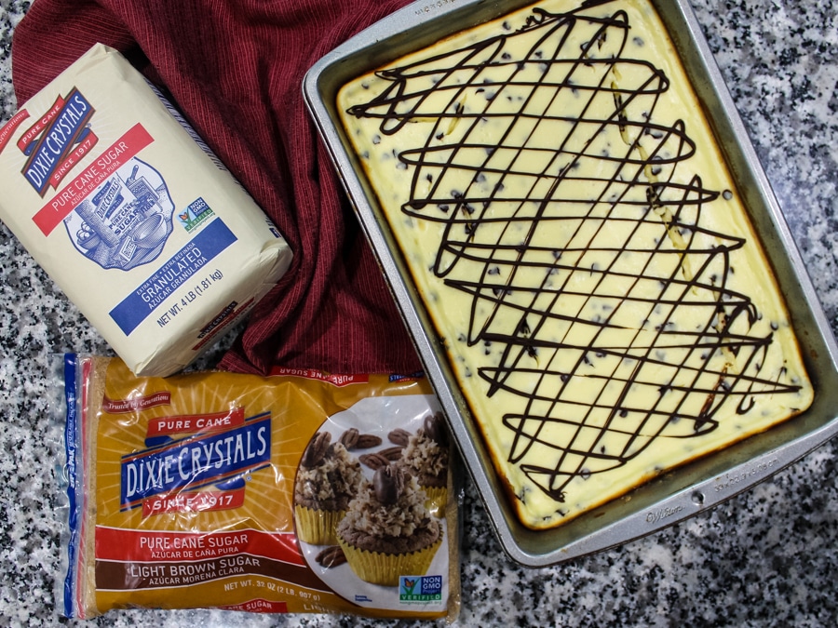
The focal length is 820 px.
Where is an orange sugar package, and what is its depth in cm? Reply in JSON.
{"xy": [258, 494], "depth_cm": 51.6}
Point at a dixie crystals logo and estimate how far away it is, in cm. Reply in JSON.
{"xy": [196, 462], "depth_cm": 52.0}
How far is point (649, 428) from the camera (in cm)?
46.7
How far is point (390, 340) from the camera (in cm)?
53.2
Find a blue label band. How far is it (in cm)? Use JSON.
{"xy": [171, 275], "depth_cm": 46.9}
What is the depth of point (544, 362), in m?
0.464
